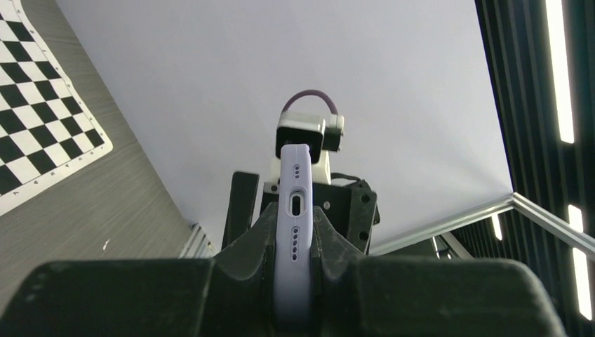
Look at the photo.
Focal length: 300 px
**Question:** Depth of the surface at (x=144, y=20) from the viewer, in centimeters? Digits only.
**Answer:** 72.7

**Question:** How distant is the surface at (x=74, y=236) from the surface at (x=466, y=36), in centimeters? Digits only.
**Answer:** 95.6

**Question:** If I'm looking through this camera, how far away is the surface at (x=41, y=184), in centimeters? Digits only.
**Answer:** 48.6

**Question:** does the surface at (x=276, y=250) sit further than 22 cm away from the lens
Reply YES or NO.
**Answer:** NO

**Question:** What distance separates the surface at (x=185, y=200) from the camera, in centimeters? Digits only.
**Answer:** 88.9

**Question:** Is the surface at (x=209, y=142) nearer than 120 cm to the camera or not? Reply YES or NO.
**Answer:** YES

